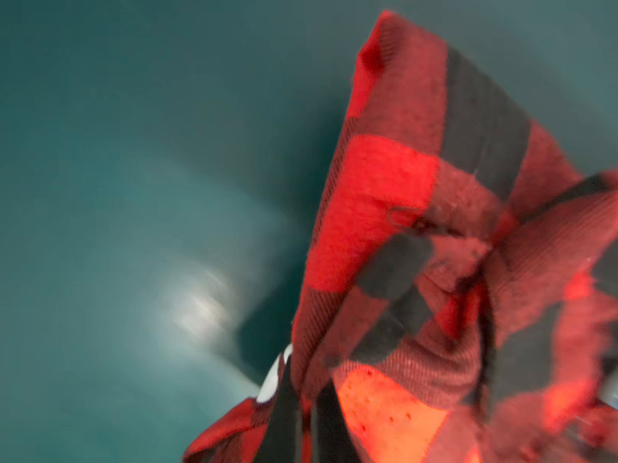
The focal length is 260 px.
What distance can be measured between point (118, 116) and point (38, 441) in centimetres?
19.6

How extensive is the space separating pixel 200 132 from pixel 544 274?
0.144 metres

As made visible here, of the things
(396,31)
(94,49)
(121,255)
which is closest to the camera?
(396,31)

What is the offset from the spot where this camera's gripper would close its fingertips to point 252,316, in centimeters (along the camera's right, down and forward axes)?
(-2.9, -0.5, 5.1)

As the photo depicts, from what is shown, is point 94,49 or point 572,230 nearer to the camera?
point 572,230

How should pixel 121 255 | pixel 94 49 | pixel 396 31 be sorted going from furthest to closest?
pixel 121 255, pixel 94 49, pixel 396 31

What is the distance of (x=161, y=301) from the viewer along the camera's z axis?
0.141m

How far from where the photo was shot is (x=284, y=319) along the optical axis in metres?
0.147

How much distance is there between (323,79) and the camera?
11.8 centimetres

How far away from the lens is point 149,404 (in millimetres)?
158

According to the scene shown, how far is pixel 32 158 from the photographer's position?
11.9cm

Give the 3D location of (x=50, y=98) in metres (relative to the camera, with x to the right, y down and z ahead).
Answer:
(-0.117, -0.056, 0.113)

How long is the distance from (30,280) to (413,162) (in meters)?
0.192

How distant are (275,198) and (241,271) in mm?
42

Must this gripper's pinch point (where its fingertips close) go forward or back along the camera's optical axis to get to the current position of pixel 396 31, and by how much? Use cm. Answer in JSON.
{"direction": "back", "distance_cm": 2.0}

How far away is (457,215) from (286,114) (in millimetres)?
83

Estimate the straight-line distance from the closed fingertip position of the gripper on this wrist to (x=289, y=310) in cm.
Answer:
5.2

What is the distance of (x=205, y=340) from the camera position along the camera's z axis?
5.84 inches

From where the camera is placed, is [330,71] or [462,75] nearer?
[462,75]

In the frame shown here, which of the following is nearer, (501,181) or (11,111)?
(501,181)

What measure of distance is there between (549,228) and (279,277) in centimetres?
11.2

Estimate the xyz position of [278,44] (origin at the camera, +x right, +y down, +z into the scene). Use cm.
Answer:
(-1.4, -7.7, 11.3)

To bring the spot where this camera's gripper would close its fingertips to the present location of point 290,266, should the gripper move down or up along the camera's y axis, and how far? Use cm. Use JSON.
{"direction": "up", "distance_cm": 3.2}

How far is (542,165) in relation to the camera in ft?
0.318

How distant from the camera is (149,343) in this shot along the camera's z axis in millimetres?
147

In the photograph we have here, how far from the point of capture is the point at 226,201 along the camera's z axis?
0.424 ft

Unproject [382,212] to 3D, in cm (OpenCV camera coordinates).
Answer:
(2.1, -0.5, 7.6)
